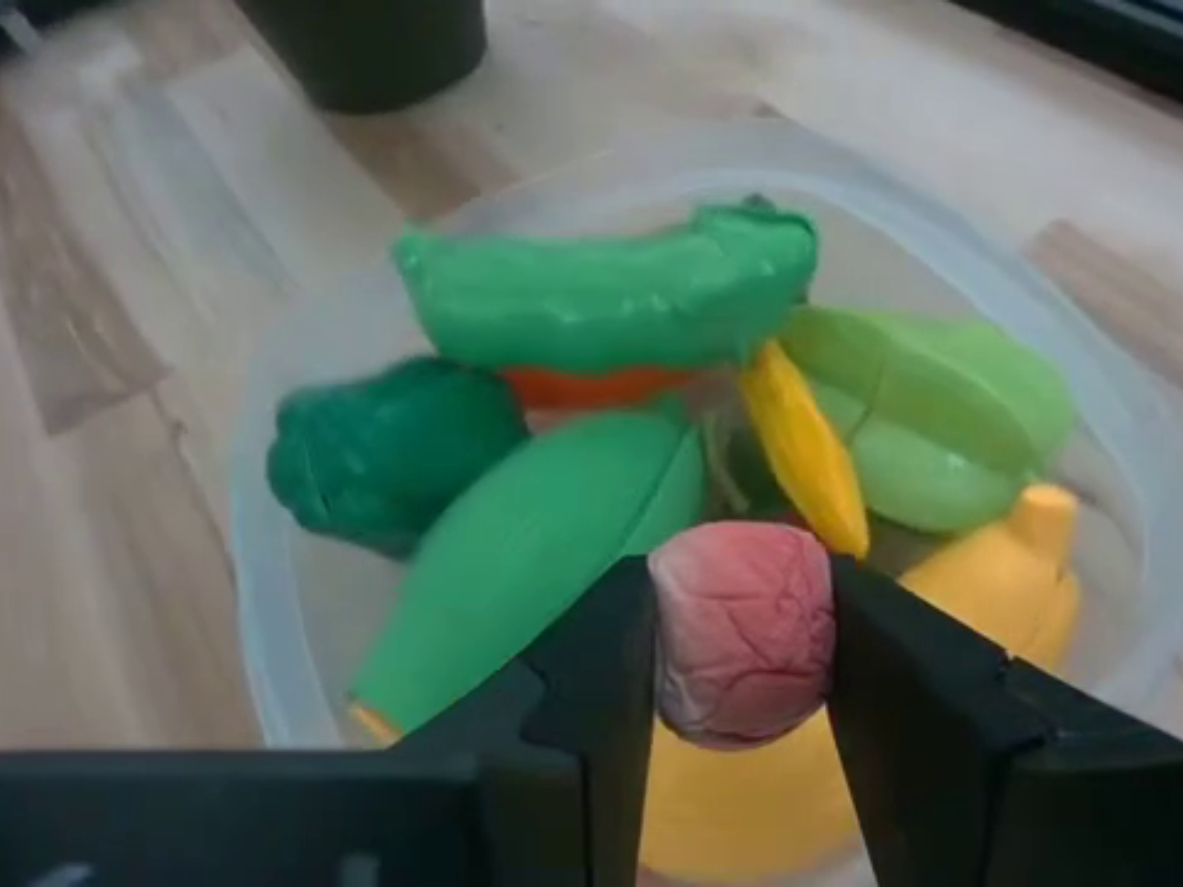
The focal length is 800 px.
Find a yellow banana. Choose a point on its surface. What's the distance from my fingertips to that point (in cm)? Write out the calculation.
Where the fingertips would meet: at (738, 585), depth ≈ 10.9 cm
Yellow banana: at (809, 457), depth ≈ 15.2 cm
Forward = object depth − fingertip depth = 15.2 − 10.9 = 4.3 cm
Right of the fingertips ≈ 1.8 cm
Down from the fingertips ≈ -1.7 cm
Distance = √(forward² + right² + down²) = √(4.3² + 1.8² + (-1.7)²) = 5.0 cm
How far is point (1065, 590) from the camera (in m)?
0.137
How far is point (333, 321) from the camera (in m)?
0.259
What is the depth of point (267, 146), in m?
0.323
